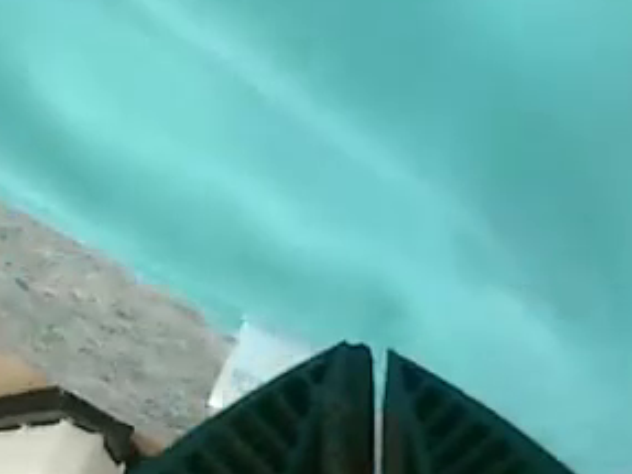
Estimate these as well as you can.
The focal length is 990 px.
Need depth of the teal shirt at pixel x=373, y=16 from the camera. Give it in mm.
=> 116 mm.
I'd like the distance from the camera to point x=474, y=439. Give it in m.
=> 0.112 m.
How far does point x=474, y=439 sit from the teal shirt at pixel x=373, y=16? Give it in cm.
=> 5.0 cm.
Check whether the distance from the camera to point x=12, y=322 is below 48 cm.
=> Yes.
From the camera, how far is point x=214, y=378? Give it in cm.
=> 19.6 cm.
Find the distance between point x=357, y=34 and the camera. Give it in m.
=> 0.119 m.
